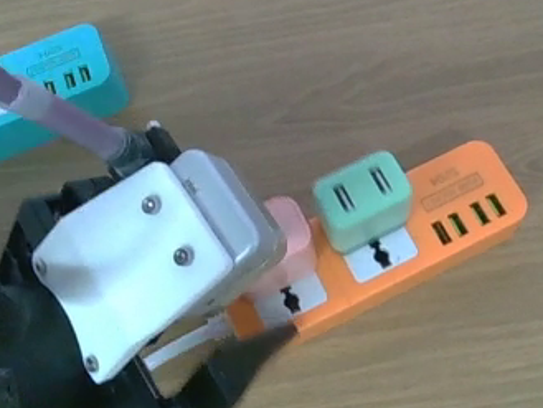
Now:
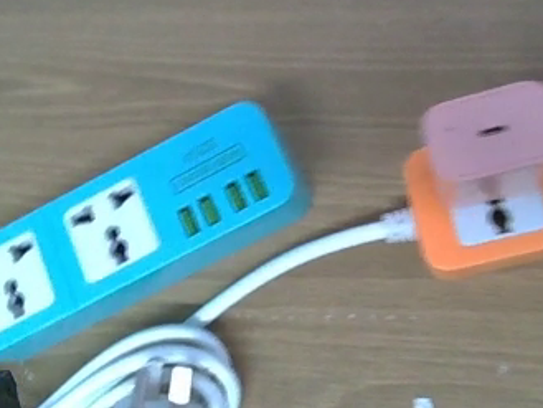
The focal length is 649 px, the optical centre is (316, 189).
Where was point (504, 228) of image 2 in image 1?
[295, 308]
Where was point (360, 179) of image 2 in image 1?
hidden
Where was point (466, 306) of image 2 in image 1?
[285, 378]
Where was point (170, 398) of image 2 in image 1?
out of view
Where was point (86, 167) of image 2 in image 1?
out of view
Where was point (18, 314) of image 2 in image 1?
out of view
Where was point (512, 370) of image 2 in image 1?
out of view
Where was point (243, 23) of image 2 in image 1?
hidden
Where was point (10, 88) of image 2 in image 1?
out of view
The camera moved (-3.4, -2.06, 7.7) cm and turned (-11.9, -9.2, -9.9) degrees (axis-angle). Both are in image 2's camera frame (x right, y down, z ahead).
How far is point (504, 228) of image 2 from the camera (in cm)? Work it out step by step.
In image 1: (295, 308)
Lens distortion: small
Corrected for the turn = (295, 308) rotated by (11.9, 9.2, 9.9) degrees = (391, 176)
Disparity in x = 391 - 504 = -113 px
Pixels from centre = 391 - 316 = 75 px
Depth = (focal length * move right - pixels from centre * move ahead) / disparity = (649 * (-3.4) - 75 * 7.7) / (-113) = (-2206.6 - 577.5) / (-113) = -2784.1 / (-113) = 24.6 cm
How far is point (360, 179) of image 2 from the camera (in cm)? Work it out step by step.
In image 1: hidden, so can't triangulate
Depth: about 28.4 cm
